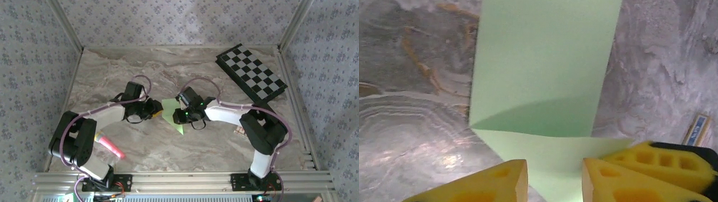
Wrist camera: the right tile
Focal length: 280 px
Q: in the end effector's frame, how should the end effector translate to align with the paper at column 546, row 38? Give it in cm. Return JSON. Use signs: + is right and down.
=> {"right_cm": -0.4, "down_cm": -2.1}
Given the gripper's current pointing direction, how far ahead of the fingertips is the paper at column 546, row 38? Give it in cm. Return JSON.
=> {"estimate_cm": 7.3}
